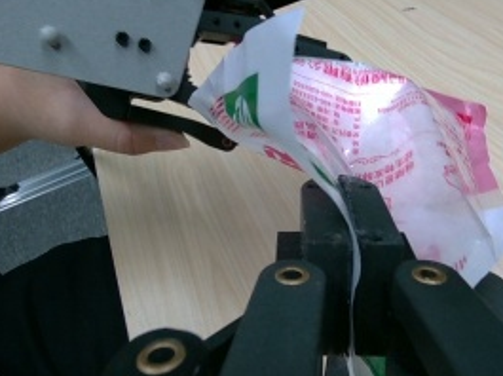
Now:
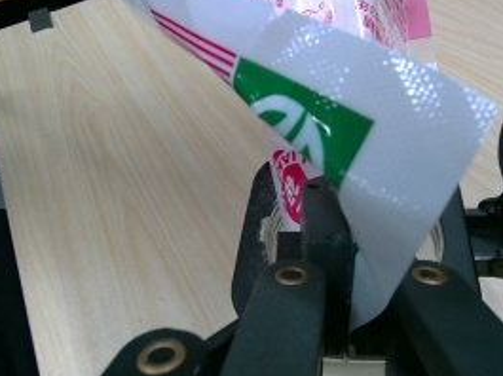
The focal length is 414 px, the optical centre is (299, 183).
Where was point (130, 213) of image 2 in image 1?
[216, 269]
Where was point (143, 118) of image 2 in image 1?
[226, 175]
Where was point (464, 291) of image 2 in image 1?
on the gripper
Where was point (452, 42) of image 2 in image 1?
out of view
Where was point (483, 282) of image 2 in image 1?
out of view
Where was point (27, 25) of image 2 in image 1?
hidden
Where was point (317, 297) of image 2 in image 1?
on the gripper
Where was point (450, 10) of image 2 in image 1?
out of view
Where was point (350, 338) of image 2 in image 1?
on the gripper
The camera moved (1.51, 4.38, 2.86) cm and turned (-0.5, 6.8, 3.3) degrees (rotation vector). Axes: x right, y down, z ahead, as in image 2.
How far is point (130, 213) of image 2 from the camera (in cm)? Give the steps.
In image 1: (216, 269)
Lens distortion: small
Without the rotation = (216, 269) rotated by (0.5, -6.8, -3.3) degrees = (169, 274)
Disparity in y = 274 - 213 = 61 px
Pixels from centre = 274 - 183 = 91 px
Depth = (focal length · move down - pixels from centre · move ahead) / disparity = (414 · 4.38 - 91 · 2.86) / 61 = (1813.32 - 260.26) / 61 = 1553.06 / 61 = 25.5 cm
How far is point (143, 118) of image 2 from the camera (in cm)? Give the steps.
In image 1: (226, 175)
Lens distortion: small
Without the rotation = (226, 175) rotated by (0.5, -6.8, -3.3) degrees = (174, 177)
Disparity in y = 177 - 118 = 59 px
Pixels from centre = 177 - 183 = -6 px
Depth = (focal length · move down - pixels from centre · move ahead) / disparity = (414 · 4.38 - (-6) · 2.86) / 59 = (1813.32 - (-17.16)) / 59 = 1830.48 / 59 = 31.0 cm
